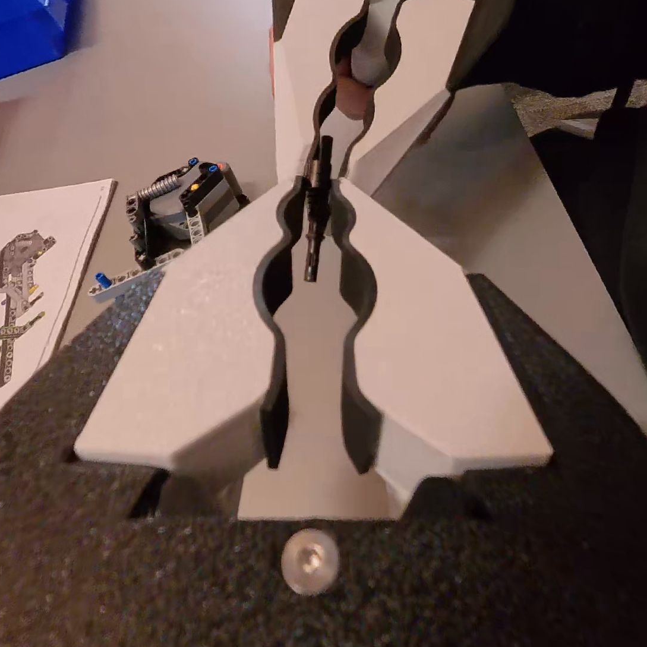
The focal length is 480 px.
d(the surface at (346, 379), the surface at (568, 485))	33 mm
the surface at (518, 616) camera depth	53 mm
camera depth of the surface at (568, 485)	67 mm
